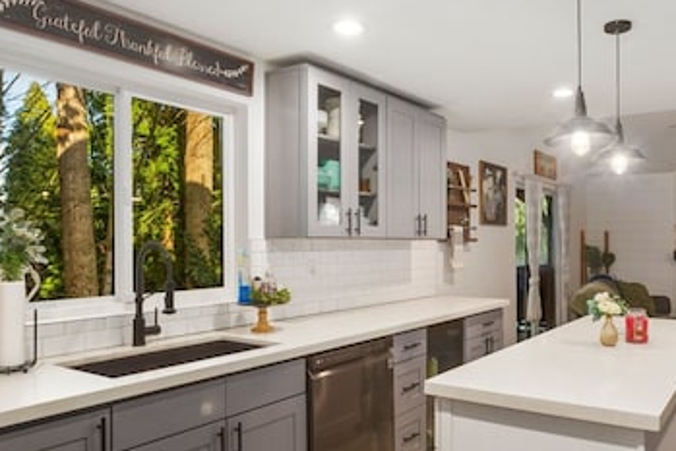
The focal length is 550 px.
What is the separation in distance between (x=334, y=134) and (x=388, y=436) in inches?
70.0

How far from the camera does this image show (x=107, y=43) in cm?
266

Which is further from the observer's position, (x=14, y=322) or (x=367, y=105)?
(x=367, y=105)

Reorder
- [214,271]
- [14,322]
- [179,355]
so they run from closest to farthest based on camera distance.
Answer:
[14,322]
[179,355]
[214,271]

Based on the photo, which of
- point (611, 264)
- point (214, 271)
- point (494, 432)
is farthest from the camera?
point (611, 264)

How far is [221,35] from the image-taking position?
9.83ft

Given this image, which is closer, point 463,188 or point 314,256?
point 314,256

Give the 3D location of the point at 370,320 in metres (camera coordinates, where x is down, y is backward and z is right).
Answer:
(0.57, -3.29, 0.21)

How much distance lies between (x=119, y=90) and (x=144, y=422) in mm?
1617

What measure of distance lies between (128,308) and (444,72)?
2.19 m

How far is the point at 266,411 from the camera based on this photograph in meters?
2.38

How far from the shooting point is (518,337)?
6129mm

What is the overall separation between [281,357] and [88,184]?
1195 millimetres

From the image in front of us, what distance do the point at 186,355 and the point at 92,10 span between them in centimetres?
155

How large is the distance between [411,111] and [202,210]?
5.33 feet

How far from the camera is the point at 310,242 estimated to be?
11.8 ft

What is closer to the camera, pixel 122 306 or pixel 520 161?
pixel 122 306

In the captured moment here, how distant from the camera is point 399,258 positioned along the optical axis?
4.30 metres

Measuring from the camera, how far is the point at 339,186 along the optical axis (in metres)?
3.37

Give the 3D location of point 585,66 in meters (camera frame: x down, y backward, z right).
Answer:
(-0.95, -3.14, 1.49)

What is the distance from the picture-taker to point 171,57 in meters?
2.89

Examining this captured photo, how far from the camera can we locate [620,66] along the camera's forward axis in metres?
3.10

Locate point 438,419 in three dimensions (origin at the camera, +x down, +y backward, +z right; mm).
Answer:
(677, -1870, 357)
